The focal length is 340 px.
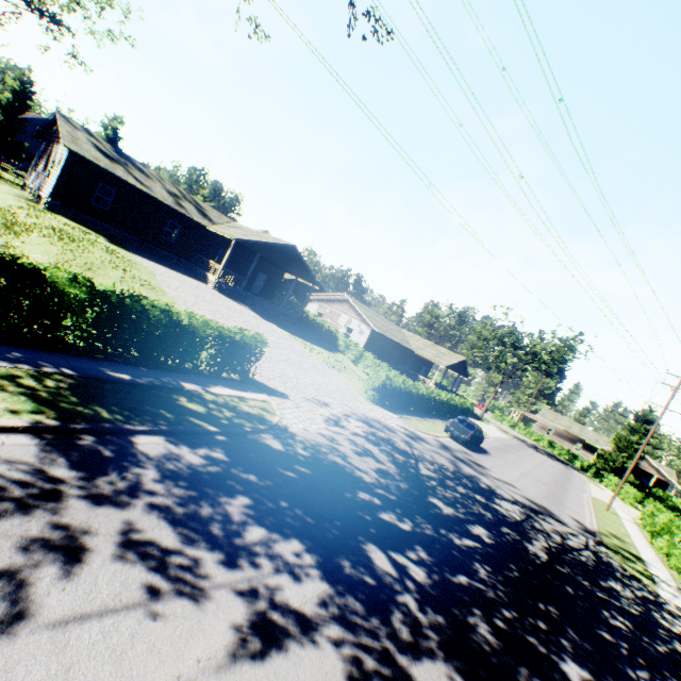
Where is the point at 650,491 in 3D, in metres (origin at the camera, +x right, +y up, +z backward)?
(41.39, -20.09, -45.44)

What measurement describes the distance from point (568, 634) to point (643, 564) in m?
13.2

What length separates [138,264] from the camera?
20.9m

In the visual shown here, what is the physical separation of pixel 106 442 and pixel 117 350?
12.8 ft

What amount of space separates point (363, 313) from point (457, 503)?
1065 inches

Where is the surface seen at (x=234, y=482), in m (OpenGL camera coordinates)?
(-2.14, -2.87, -6.88)

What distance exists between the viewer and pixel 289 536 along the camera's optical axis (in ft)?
20.1

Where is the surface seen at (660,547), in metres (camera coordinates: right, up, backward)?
(19.49, -12.61, -20.75)

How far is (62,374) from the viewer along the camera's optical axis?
24.2ft

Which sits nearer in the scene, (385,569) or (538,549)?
(385,569)

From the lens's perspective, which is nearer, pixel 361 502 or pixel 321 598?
pixel 321 598

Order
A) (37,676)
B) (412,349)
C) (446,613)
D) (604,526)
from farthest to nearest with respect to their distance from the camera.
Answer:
(412,349) → (604,526) → (446,613) → (37,676)

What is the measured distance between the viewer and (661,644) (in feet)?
29.9

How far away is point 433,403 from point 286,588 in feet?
84.6

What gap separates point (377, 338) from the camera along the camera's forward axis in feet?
126

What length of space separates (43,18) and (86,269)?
29.9 metres

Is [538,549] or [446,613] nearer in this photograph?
[446,613]

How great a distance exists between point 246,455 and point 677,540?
25767 millimetres

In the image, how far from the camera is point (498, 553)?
9656mm

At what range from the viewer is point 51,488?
4723mm

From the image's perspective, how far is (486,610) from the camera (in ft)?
22.6

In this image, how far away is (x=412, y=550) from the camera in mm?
7648

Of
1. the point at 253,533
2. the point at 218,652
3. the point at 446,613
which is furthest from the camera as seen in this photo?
the point at 446,613
